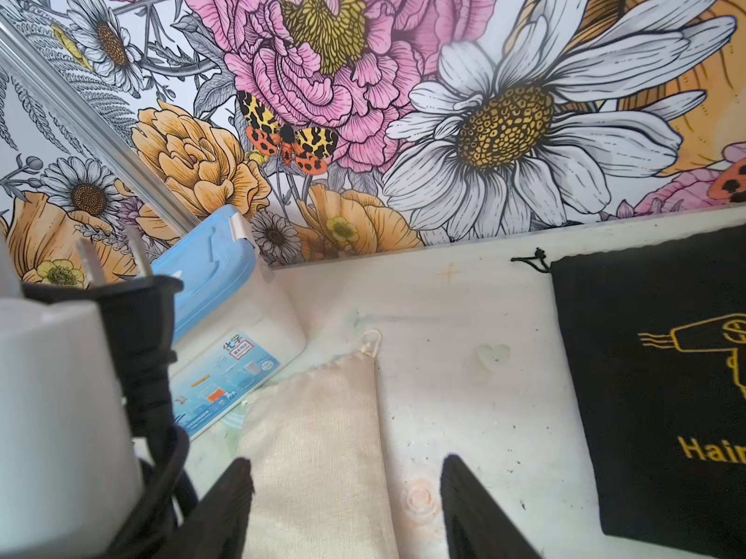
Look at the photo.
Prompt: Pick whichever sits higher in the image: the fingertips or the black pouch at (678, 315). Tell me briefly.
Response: The black pouch at (678, 315) is higher in the image.

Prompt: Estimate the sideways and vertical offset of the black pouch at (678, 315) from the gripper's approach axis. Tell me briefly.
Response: Go 0.286 m to the right and 0.048 m down.

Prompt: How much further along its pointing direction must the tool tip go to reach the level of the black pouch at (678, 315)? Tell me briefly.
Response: 0.172 m along the approach axis.

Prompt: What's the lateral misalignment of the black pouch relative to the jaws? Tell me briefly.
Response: Just about 0.286 m to the right.

